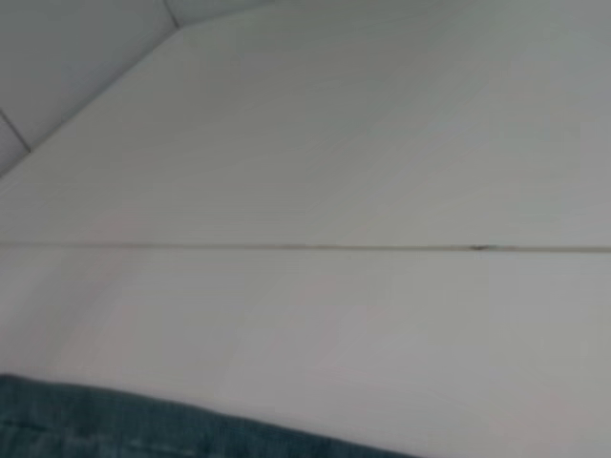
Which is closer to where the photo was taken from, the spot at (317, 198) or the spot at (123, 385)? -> The spot at (123, 385)
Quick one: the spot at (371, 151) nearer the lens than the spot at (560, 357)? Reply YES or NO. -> NO
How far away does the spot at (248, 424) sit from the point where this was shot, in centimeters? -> About 30.8 cm
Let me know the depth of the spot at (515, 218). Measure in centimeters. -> About 35.6 cm
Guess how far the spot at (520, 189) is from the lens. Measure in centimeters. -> About 37.7 cm
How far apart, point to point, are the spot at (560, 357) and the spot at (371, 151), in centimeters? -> About 26.3 cm
